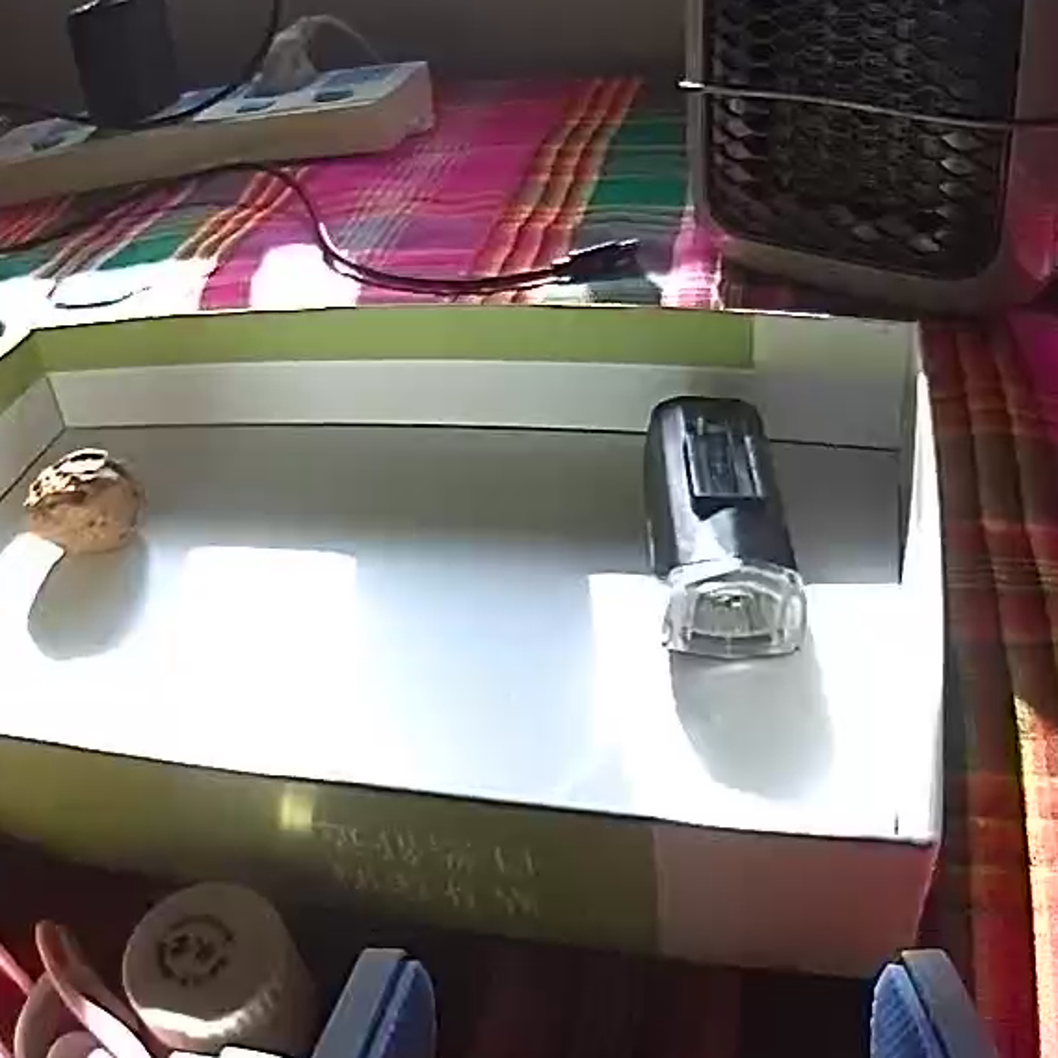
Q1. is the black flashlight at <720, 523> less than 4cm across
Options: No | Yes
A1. Yes

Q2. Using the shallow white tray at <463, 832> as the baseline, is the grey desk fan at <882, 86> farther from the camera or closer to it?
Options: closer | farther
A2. farther

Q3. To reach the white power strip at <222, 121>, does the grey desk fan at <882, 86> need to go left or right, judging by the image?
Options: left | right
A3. left

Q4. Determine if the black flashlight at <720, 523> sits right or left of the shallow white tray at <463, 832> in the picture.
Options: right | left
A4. right

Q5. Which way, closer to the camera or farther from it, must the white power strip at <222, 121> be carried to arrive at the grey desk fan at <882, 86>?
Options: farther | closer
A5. closer

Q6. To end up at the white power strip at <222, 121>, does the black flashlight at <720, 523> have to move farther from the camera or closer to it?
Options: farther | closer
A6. farther

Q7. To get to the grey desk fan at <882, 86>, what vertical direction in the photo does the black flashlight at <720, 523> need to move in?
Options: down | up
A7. up

